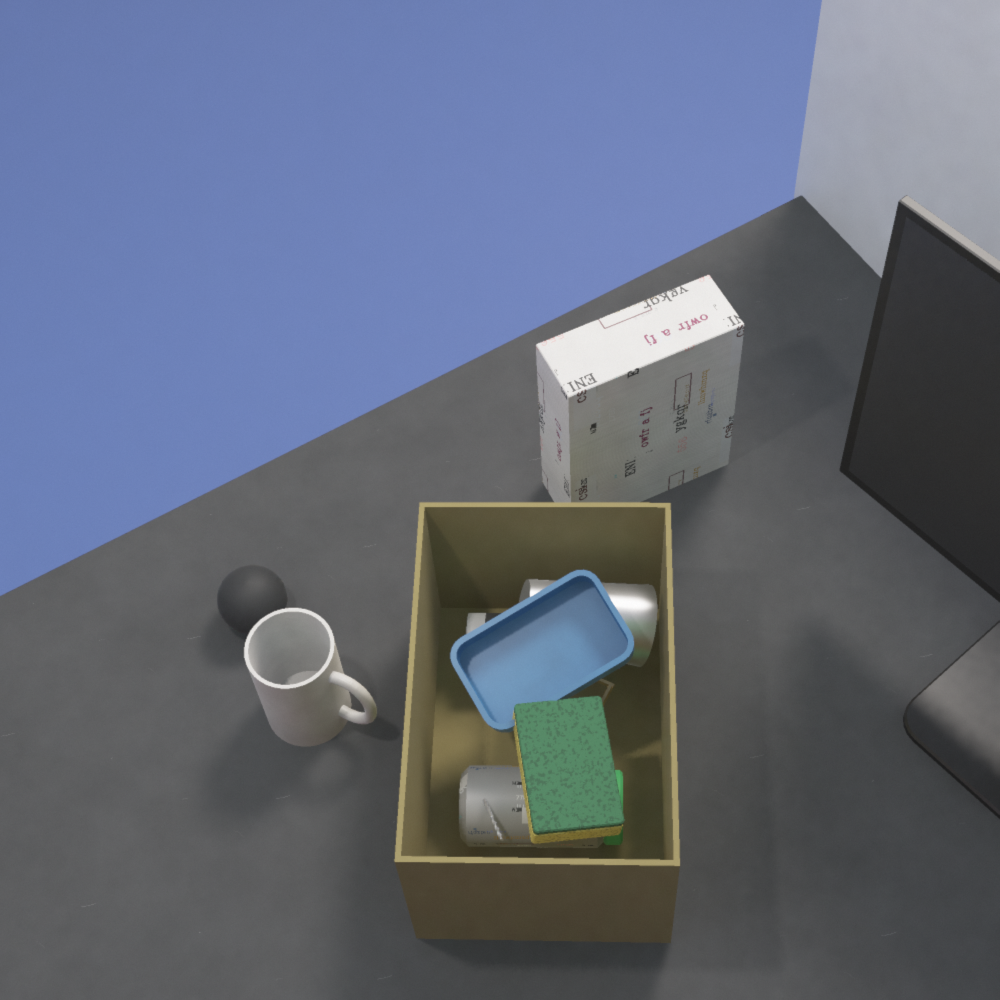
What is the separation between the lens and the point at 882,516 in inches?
59.50

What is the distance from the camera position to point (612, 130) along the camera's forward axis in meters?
2.847

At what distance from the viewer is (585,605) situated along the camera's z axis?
1.328 m

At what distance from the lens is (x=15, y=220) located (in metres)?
2.802

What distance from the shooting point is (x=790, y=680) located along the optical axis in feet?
4.685

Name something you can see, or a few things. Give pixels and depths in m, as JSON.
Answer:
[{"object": "box", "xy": [640, 397], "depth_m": 1.392}, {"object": "tray", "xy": [543, 648], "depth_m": 1.324}]

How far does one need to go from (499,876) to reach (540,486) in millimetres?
450

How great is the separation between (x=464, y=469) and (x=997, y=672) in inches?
19.95

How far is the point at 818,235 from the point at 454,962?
32.21 inches

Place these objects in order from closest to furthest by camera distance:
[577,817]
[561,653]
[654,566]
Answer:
[577,817] < [561,653] < [654,566]

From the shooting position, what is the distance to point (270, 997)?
1.303 metres

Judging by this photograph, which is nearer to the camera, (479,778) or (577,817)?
(577,817)

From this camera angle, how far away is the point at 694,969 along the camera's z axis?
1.299 meters

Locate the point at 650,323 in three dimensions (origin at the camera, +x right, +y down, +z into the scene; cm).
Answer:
(12.4, -14.5, 138.0)

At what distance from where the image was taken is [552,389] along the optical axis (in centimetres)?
138.1

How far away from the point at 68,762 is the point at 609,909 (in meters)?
0.485

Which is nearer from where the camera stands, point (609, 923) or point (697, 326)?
point (609, 923)

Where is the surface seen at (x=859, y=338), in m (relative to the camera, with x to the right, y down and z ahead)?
(0.348, -0.156, 1.621)
